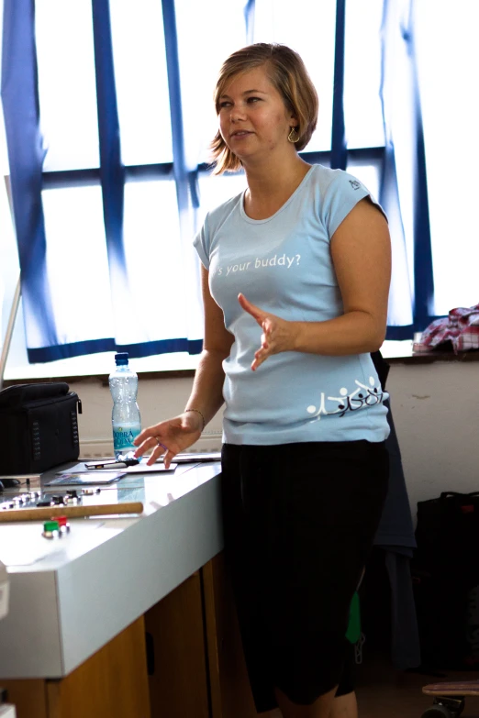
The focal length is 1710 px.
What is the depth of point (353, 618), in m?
3.27
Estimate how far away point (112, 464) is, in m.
3.19
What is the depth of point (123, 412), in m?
3.71
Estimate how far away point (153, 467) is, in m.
3.13
